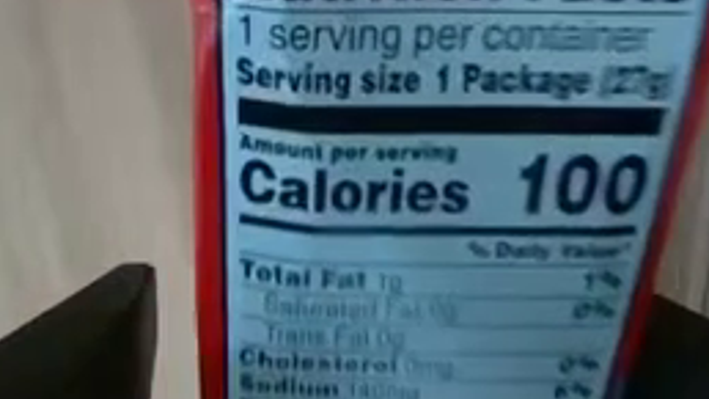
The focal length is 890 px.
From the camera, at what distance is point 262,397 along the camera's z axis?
8.3 centimetres

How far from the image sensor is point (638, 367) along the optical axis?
0.089 m

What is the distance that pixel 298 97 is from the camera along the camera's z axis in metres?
0.068

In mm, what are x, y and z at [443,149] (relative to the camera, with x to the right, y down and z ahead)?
(7, -4, 71)

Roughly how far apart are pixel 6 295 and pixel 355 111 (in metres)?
0.130

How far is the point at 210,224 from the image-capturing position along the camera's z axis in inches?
2.91

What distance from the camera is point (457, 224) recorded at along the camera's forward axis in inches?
2.94

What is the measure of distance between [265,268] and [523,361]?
0.025m

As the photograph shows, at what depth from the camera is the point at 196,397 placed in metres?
0.190

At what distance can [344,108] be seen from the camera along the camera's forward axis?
0.069m

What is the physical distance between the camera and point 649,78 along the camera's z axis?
69 mm

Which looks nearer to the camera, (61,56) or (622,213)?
(622,213)

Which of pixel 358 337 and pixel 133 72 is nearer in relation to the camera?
pixel 358 337

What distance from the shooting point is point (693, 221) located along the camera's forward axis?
0.167m

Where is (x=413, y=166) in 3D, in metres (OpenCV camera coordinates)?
(0.005, -0.003, 0.072)

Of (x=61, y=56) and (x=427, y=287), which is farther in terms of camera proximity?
(x=61, y=56)

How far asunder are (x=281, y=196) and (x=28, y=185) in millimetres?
105

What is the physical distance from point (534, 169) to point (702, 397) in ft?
0.086

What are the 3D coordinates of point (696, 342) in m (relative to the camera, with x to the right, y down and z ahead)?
(0.032, 0.013, 0.086)

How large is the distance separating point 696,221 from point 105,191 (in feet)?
0.356
